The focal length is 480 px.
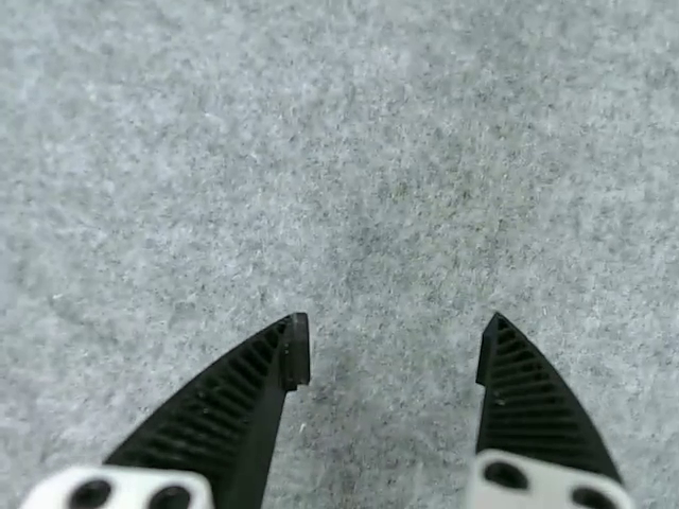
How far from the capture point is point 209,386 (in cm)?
9.9

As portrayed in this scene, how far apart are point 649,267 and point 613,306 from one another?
0.023 metres

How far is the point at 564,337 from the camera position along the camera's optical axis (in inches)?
7.89

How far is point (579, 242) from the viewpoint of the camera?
198 millimetres

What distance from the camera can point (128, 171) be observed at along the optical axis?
0.527 ft

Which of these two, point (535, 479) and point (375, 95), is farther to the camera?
point (375, 95)

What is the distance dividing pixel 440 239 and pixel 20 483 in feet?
0.560

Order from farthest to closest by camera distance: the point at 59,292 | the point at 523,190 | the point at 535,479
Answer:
1. the point at 523,190
2. the point at 59,292
3. the point at 535,479

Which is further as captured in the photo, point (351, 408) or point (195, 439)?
point (351, 408)

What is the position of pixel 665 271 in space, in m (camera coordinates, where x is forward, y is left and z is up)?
(0.208, -0.145, -0.011)

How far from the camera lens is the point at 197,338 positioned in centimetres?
17.0

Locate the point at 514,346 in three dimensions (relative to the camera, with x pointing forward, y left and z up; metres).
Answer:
(0.113, -0.043, -0.023)

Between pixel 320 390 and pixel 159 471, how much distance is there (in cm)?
10.9

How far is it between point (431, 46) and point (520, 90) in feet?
0.130

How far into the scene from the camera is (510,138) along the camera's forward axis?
0.187 m

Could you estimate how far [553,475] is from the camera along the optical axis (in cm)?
7.4

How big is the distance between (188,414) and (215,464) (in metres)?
0.014

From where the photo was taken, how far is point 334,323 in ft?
0.590

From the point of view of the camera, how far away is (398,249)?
18.2 centimetres

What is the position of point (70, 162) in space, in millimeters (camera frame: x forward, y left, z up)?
(157, 83, 27)

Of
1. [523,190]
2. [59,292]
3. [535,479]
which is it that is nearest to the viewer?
[535,479]

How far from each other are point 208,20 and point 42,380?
132mm
